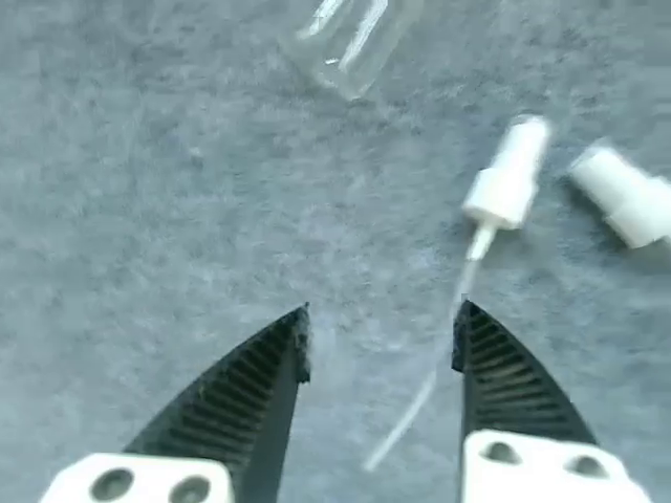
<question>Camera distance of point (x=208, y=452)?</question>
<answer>Looking through the camera, point (x=208, y=452) is about 80 millimeters away.</answer>
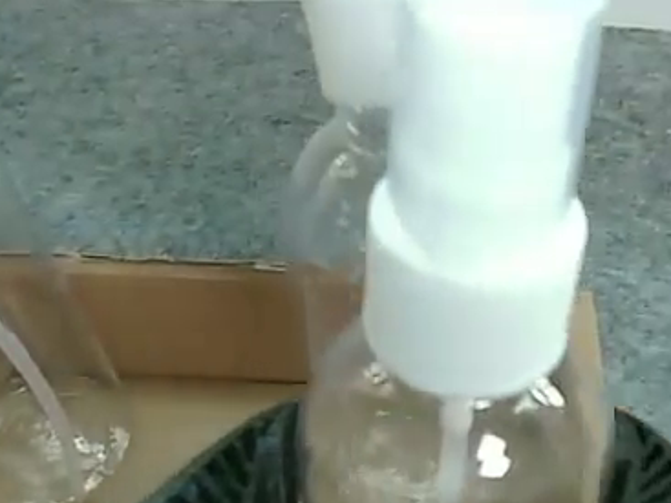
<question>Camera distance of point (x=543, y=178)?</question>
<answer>Looking through the camera, point (x=543, y=178) is about 70 millimeters away.</answer>
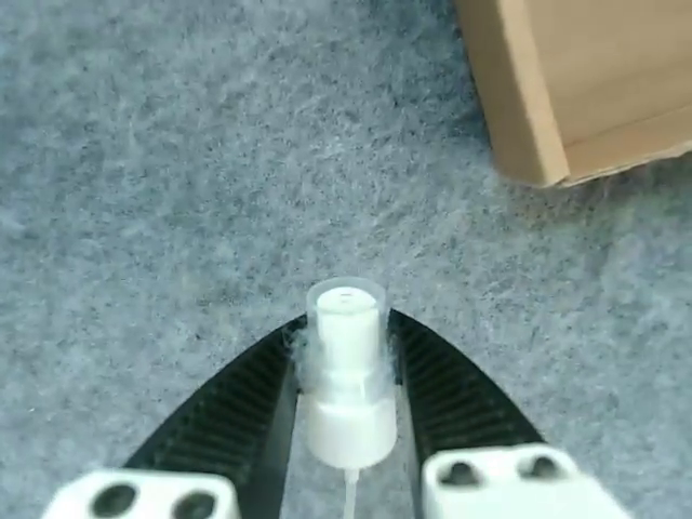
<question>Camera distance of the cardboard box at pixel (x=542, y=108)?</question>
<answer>Looking through the camera, the cardboard box at pixel (x=542, y=108) is about 103 millimeters away.</answer>
